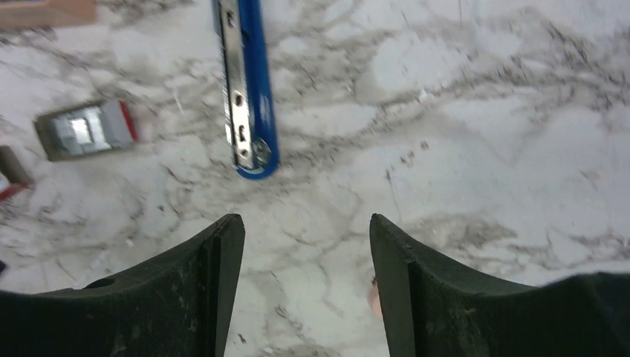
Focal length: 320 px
Input: Given the gripper's current pointing direction, how far ahead of the fingertips is the box at (x=14, y=176)?
Options: 0.098 meters | 0.063 meters
Output: 0.098 meters
Input: Operator check: the box at (x=14, y=176) left or right of TCP?
Options: left | right
Output: left
